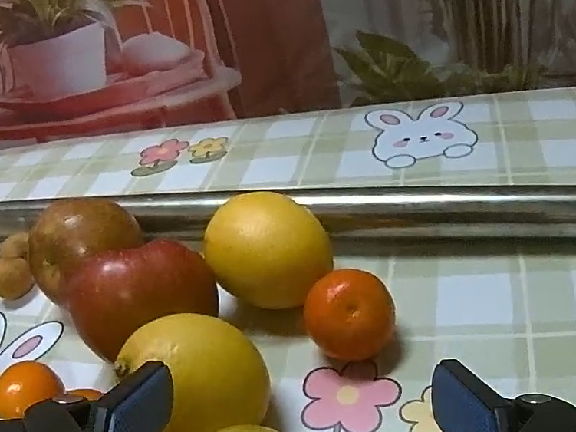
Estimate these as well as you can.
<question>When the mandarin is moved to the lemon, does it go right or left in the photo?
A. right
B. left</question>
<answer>B.</answer>
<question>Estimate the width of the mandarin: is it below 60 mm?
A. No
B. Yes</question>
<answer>B.</answer>
